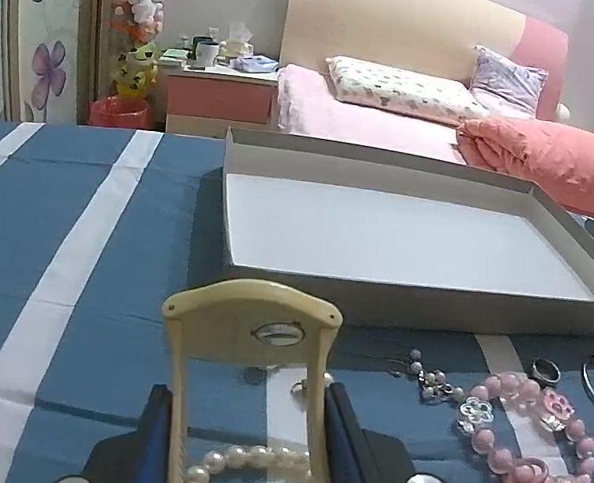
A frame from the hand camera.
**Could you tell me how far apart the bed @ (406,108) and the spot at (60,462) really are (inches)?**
I'd say 72.5 inches.

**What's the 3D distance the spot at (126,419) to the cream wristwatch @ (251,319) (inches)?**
Estimated: 4.0 inches.

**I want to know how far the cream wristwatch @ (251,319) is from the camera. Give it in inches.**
Roughly 4.7 inches.

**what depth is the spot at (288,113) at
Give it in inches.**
Roughly 64.6 inches from the viewpoint.

